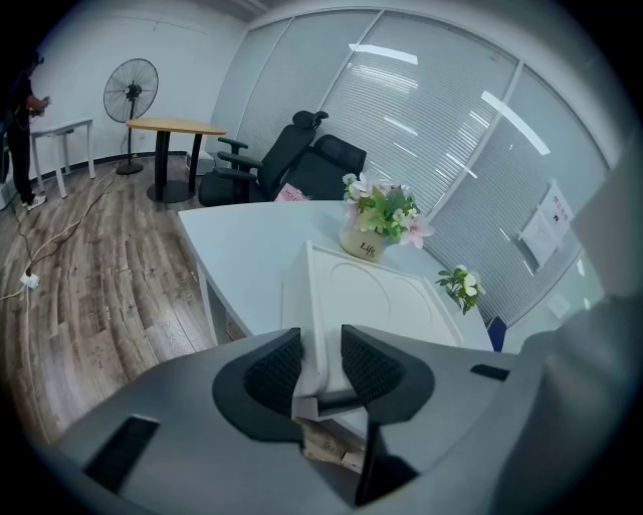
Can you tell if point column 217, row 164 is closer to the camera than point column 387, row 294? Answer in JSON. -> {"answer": false}
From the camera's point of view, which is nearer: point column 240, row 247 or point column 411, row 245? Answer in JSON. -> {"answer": "point column 240, row 247"}
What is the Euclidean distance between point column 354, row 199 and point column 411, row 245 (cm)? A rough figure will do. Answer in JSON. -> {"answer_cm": 61}
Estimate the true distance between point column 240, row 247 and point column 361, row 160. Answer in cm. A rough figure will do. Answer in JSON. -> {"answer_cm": 91}
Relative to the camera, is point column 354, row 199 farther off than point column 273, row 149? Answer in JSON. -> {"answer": false}
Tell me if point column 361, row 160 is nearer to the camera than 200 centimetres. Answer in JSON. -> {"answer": true}
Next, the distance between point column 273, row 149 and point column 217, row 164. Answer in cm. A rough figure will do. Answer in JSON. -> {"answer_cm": 149}
